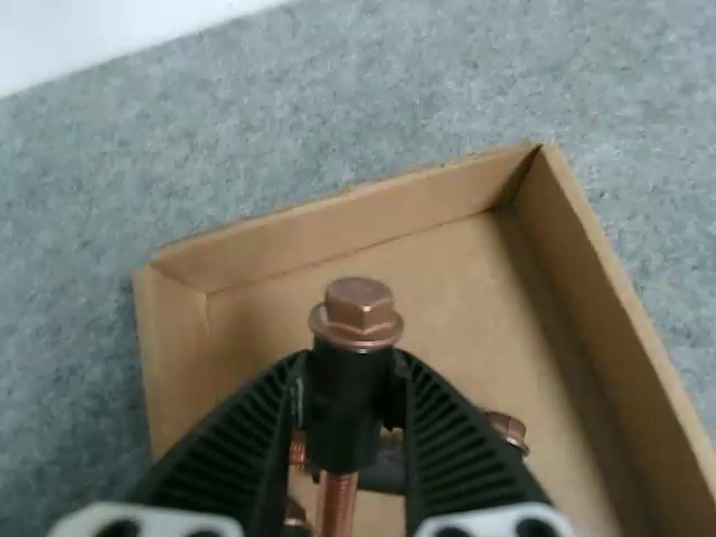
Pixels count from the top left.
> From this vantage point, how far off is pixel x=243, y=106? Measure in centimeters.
27.0 cm.
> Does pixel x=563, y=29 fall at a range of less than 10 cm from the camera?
No.
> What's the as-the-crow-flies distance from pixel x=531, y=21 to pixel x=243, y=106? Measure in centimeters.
16.2 cm.
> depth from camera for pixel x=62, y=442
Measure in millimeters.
210 mm.
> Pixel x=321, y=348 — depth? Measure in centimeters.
11.5 cm.
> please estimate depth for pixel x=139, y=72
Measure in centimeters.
28.4 cm.
